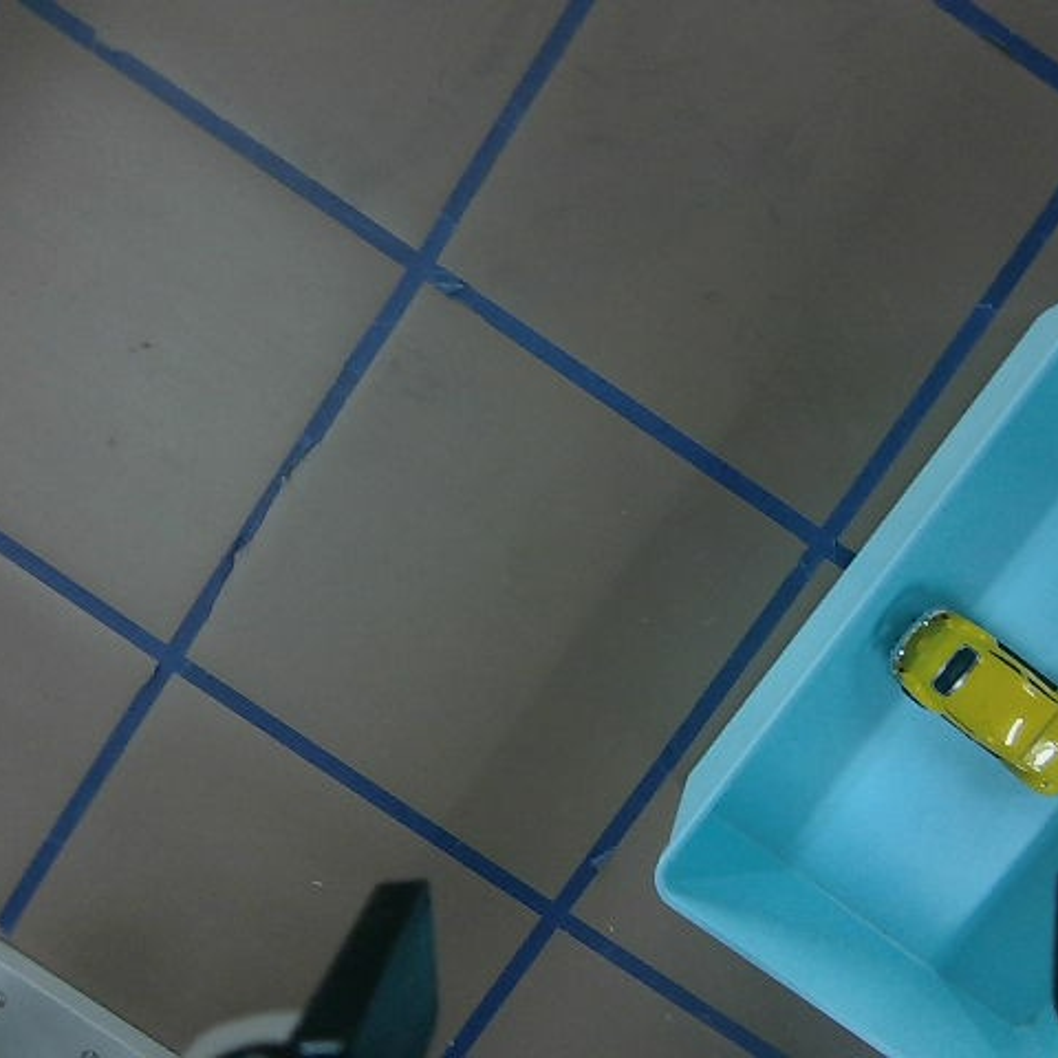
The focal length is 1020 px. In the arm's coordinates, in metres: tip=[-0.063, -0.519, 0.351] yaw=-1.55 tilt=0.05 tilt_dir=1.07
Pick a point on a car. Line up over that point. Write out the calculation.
Car: pixel (953, 666)
Going straight down, the gripper lands at: (719, 596)
Gap right in the picture ≈ 0.108 m
Gap up in the picture ≈ -0.029 m
Picture right, in the arm's axes = (cos(yaw), sin(yaw)) = (cos(-1.55), sin(-1.55)) = (0.021, -1.000)
Picture up, in the arm's axes = (-sin(yaw), cos(yaw)) = (1.000, 0.021)
Move = gap right × picture right + gap up × picture up = 0.108 × (0.021, -1.000) + (-0.029) × (1.000, 0.021) = (-0.027, -0.109) m
Target = tip + move = (-0.063, -0.519) + (-0.027, -0.109) = (-0.090, -0.628) m
Distance to move = √((-0.027)² + (-0.109)²) = 0.112 m
Already lined up (within 0.02 m)? 0.112 ≥ 0.02, so no
